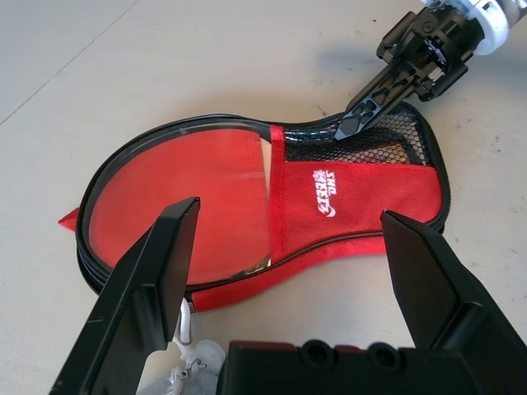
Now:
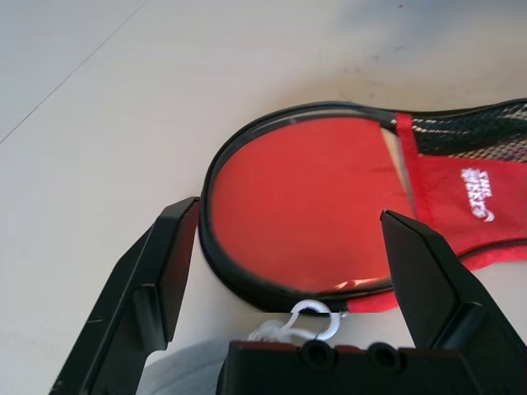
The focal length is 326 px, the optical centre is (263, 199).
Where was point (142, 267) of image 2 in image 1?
on the gripper
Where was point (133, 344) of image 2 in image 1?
on the gripper
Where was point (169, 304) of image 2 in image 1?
on the gripper
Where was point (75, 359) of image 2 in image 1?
on the gripper
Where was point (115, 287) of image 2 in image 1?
on the gripper
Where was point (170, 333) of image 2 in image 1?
on the gripper
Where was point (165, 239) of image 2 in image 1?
on the gripper
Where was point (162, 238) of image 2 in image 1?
on the gripper
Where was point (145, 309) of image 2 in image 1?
on the gripper
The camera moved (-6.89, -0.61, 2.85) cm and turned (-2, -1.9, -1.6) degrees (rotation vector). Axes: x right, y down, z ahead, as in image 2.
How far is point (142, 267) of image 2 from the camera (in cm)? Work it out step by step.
In image 1: it moves with the camera, so can't triangulate
Depth by eye: about 8.3 cm
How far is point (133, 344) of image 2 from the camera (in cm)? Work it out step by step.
In image 1: it moves with the camera, so can't triangulate
Depth by eye: about 7.7 cm
